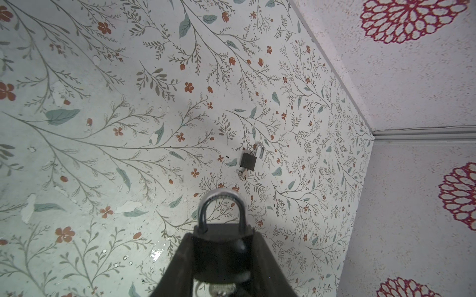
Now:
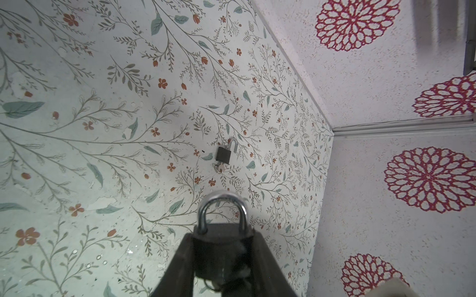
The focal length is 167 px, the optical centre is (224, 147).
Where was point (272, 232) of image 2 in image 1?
[297, 243]
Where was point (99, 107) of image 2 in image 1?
[128, 113]
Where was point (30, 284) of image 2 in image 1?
[66, 278]
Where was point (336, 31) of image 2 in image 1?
[387, 20]
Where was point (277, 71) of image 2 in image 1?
[310, 69]
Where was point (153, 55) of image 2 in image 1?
[180, 58]
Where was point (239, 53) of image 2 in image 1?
[269, 51]
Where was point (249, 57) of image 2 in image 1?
[280, 55]
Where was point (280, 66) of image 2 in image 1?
[314, 63]
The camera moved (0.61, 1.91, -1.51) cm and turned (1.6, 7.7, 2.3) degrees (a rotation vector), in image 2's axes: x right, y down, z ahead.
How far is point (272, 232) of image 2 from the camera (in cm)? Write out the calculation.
In image 1: (297, 243)
Lens distortion: small, but non-square pixels can throw off triangulation
Depth by eye ~ 46.8 cm
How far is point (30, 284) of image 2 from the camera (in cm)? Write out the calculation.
In image 1: (66, 278)
Lens distortion: small, but non-square pixels can throw off triangulation
Depth by eye ~ 18.9 cm
